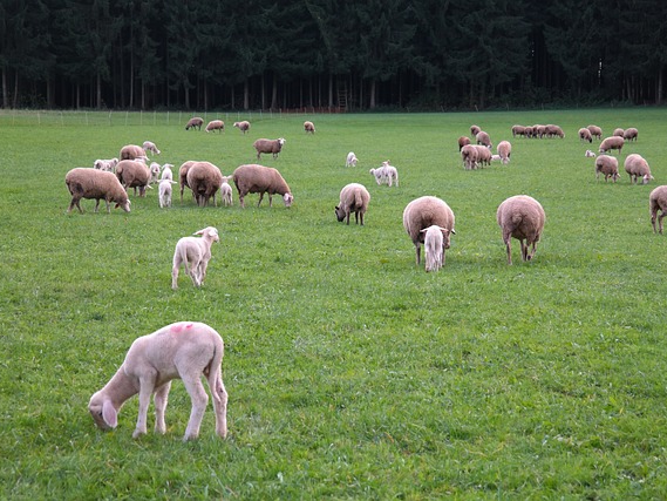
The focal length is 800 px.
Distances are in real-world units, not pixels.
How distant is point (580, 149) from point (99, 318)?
40716 millimetres

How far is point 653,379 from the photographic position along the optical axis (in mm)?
9114

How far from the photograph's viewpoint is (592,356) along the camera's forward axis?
10.0 m

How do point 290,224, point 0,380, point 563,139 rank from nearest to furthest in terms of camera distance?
point 0,380 < point 290,224 < point 563,139

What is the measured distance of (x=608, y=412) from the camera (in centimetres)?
821

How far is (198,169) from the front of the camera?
79.2 ft

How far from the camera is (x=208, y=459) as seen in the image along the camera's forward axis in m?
6.98

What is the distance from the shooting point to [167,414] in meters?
8.07

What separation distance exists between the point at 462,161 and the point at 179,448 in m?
35.4

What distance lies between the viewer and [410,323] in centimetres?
1164

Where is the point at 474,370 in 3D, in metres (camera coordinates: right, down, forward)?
(1.68, 1.43, 9.56)

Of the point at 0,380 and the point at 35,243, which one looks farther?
the point at 35,243

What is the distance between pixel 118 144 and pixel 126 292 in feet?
109

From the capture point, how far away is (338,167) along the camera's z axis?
37499 mm

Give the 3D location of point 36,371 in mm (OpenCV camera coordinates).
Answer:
(-3475, 1415, 9385)

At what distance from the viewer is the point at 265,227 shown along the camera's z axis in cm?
2109

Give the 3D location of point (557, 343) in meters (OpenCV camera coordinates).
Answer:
(2.96, 1.22, 10.54)

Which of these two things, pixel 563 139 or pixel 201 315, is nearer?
pixel 201 315

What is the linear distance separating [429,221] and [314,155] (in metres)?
27.7

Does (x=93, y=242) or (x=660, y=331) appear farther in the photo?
(x=93, y=242)

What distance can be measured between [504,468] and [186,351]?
2.97m

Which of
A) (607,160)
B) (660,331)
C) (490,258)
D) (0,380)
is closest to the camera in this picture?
(0,380)

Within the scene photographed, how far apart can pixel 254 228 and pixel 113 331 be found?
9.98m
